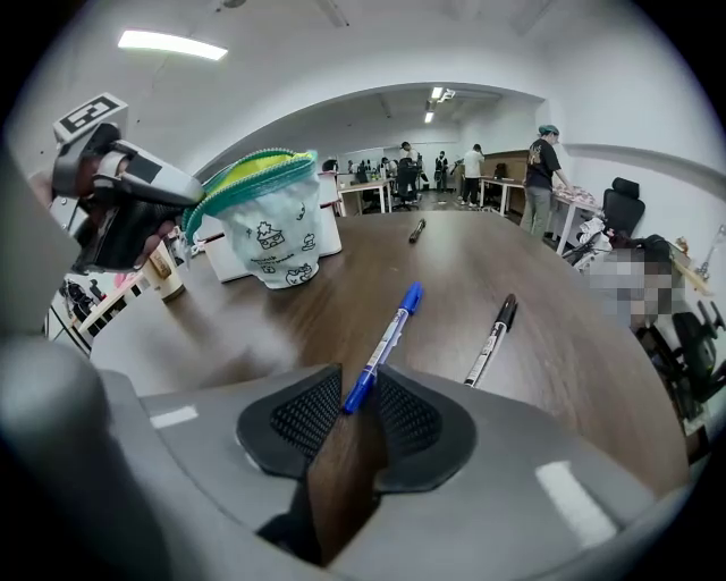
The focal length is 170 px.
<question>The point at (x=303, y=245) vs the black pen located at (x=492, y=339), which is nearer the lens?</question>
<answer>the black pen located at (x=492, y=339)</answer>
